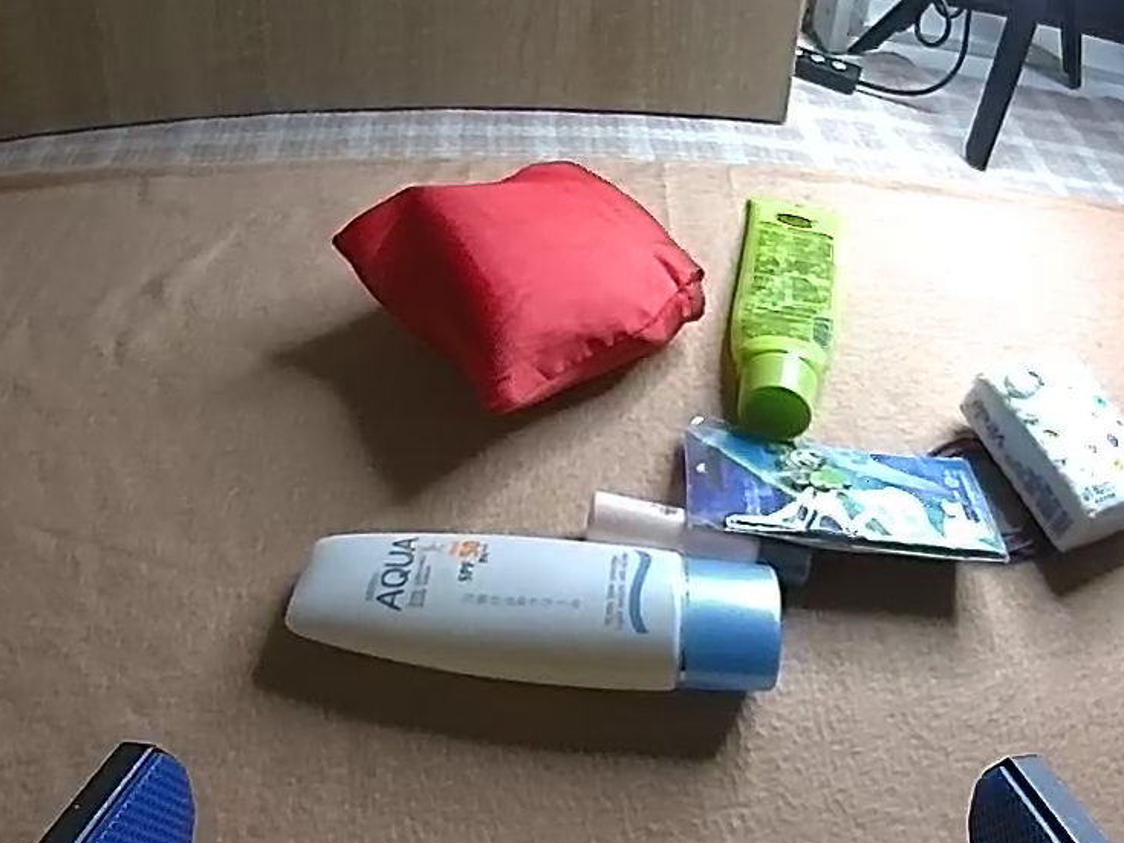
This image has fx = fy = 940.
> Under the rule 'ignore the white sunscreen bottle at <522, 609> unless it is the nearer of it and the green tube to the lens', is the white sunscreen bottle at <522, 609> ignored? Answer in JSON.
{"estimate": "no"}
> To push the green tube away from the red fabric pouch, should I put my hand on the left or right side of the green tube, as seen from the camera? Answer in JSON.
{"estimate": "left"}
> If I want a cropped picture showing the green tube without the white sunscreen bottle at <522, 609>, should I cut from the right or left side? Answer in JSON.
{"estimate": "left"}
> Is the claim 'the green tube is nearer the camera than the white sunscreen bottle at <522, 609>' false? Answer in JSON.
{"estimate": "yes"}
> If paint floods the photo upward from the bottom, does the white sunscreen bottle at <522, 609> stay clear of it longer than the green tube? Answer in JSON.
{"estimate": "no"}
